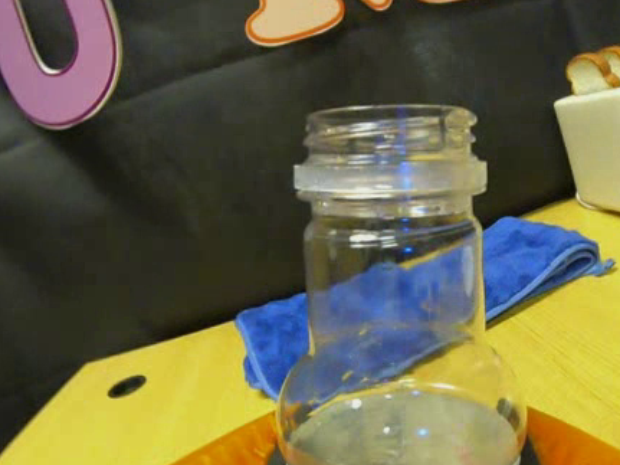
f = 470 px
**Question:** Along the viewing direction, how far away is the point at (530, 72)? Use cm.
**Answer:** 50.1cm

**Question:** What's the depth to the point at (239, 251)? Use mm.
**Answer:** 557mm

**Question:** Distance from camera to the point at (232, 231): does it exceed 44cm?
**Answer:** yes

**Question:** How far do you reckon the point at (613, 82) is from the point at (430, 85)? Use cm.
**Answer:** 21.5cm

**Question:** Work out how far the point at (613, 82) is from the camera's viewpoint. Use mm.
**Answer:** 387mm

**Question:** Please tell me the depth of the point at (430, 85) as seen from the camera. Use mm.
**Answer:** 509mm

